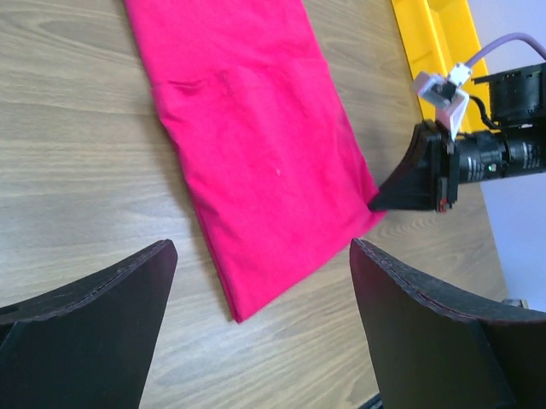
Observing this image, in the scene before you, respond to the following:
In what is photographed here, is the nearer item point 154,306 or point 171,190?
point 154,306

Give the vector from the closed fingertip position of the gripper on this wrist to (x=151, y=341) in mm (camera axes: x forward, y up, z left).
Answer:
(-27, -33, 40)

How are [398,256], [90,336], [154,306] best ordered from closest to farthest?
[90,336]
[154,306]
[398,256]

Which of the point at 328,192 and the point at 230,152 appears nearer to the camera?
the point at 230,152

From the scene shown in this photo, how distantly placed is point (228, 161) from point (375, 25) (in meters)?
0.451

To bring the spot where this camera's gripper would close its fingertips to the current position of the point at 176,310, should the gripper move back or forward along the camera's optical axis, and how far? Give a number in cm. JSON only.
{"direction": "forward", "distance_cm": 11.8}

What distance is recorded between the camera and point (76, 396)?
79 mm

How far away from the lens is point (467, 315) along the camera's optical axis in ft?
0.214

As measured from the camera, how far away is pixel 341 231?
1.293ft

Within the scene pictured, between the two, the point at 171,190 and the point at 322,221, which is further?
the point at 322,221

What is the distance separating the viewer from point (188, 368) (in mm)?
264

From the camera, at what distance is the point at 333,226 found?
0.387 m

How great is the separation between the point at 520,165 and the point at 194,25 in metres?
0.381

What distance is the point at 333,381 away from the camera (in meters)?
0.355

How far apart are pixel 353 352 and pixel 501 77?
0.348 m

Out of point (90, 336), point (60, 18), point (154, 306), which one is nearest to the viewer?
point (90, 336)

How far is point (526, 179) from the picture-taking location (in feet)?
2.259

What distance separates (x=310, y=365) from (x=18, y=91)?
0.343 metres

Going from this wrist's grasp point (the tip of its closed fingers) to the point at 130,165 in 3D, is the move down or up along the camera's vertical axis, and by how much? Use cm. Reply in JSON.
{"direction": "up", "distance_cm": 5.1}

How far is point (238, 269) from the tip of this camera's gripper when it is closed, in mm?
152

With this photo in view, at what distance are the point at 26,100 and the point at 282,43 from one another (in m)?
0.271

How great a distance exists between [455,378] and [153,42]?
1.070 feet

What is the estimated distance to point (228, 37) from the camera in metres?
0.347

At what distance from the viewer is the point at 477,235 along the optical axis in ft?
2.192

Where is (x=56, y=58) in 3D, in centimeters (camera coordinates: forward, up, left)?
(25.0, 11.5, 16.6)

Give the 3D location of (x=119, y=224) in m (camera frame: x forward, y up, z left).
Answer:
(0.254, -0.012, 0.120)

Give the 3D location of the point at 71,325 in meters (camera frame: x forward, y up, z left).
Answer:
(0.075, -0.027, 0.047)
